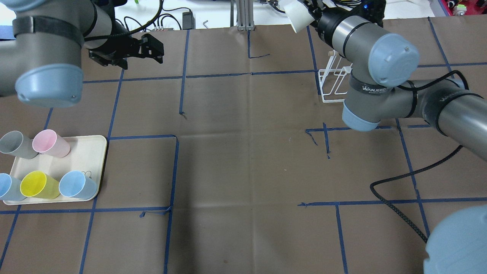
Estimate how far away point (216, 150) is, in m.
0.864
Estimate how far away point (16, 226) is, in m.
0.800
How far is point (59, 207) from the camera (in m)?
0.818
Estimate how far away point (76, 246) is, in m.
0.768
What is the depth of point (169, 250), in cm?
74.6
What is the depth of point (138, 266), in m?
0.736
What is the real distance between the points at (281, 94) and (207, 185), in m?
0.406
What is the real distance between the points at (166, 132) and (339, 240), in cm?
62.8
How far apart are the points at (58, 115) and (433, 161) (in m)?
1.254
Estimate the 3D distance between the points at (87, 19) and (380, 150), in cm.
82.2
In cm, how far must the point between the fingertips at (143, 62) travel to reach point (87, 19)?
22.8
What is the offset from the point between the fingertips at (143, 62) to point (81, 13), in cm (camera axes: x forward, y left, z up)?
-24.3, 0.1, 0.6
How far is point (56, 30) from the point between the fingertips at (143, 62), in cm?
29.3
